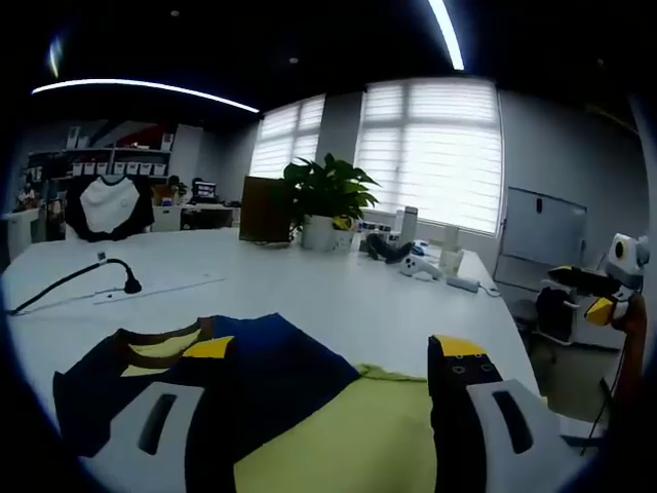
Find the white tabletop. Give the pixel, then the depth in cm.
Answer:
[340, 298], 40.6 cm

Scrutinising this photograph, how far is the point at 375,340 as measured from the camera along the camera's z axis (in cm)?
27.5

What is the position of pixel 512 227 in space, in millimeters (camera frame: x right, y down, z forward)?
(1494, -139, 1371)

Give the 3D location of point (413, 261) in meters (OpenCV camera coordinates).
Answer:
(0.235, 0.053, 0.629)

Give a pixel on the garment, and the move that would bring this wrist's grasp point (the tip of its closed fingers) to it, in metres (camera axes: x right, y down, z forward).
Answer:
(257, 359), offset (-0.081, 0.072, 0.070)

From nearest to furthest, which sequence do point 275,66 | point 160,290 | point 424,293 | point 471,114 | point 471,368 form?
point 471,368 < point 160,290 < point 424,293 < point 471,114 < point 275,66

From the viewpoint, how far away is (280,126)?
335.0cm

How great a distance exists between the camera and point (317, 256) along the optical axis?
71.4 cm

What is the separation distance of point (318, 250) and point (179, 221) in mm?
2339

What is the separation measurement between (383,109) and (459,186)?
1.331 m

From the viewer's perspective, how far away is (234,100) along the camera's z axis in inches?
114.56

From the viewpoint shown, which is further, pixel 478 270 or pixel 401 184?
pixel 401 184

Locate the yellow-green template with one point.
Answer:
(340, 437)

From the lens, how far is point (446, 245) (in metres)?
0.826

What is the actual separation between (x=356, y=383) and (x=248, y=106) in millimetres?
4203

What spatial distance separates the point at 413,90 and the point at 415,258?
2446 millimetres

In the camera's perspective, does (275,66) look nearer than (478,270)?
No

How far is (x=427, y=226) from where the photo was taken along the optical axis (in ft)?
6.849

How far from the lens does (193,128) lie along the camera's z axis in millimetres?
3652

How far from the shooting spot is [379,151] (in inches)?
93.14
